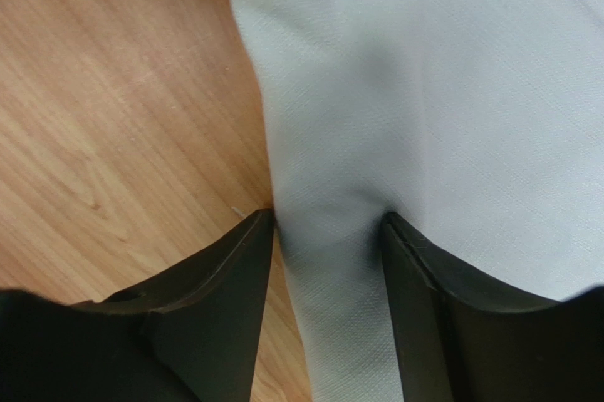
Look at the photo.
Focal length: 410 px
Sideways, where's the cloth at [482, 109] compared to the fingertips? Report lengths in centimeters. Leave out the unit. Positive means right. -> 6.0
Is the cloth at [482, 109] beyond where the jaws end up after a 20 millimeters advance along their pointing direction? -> Yep
